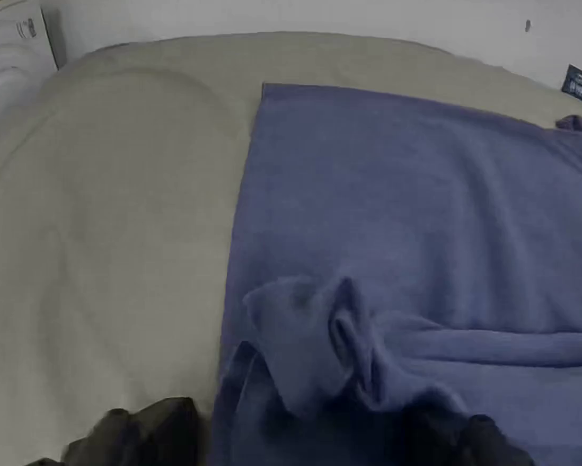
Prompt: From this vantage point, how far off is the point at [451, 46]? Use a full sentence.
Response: The distance between the lens and the point at [451, 46] is 75.2 centimetres.

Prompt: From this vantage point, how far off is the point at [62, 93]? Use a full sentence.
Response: The distance between the lens and the point at [62, 93] is 44.5 centimetres.

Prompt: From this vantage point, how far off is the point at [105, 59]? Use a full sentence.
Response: The distance between the lens and the point at [105, 59] is 63.2 centimetres.

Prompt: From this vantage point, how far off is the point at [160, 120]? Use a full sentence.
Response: The distance between the lens and the point at [160, 120] is 27.4 centimetres.

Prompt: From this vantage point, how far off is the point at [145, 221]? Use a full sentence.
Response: The distance between the lens and the point at [145, 221] is 17.4 centimetres.

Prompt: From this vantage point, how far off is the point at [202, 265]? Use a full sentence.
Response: The distance between the lens and the point at [202, 265] is 14.9 centimetres.

